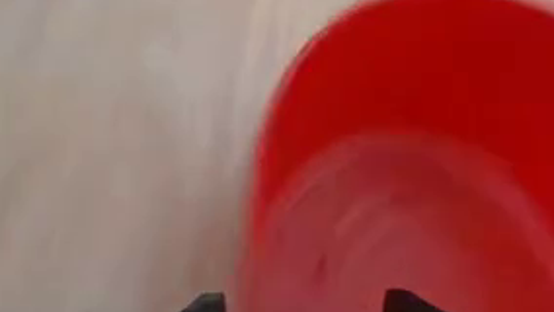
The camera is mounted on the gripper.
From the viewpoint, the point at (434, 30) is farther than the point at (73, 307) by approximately 3cm.
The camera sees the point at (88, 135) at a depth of 14cm.
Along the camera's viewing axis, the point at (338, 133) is 16cm out.
